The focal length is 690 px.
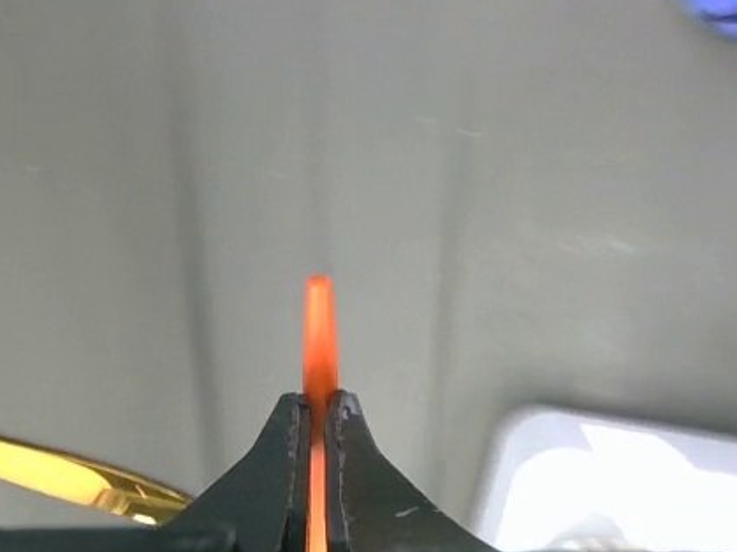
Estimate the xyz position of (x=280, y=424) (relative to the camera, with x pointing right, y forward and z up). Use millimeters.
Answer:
(-15, 118, -26)

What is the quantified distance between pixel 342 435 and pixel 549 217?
15.8 centimetres

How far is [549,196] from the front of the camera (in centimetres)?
24.6

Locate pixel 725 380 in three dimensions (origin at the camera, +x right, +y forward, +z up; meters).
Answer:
(0.135, 0.268, -0.040)

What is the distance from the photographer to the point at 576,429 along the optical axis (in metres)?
0.26

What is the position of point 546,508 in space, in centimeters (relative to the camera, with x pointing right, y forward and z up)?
(6.7, 25.8, -8.8)

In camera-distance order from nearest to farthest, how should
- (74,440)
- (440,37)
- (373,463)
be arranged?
1. (373,463)
2. (440,37)
3. (74,440)

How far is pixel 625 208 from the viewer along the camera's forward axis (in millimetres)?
248

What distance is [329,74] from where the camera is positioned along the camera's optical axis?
231 mm

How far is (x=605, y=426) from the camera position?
0.26 metres

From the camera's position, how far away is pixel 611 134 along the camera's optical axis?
0.24m

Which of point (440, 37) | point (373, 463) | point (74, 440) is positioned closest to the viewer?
point (373, 463)

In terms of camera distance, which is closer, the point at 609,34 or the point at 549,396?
the point at 609,34

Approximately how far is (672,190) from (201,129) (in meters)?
0.16

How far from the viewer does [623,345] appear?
0.859 ft

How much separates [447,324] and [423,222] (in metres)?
0.04

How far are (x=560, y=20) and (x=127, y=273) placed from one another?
0.17 metres

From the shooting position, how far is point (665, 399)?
269 mm

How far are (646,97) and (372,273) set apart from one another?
10.8cm

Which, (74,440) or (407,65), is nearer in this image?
(407,65)

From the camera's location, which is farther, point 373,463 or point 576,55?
point 576,55

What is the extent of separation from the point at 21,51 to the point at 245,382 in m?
0.14

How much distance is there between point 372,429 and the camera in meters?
0.27
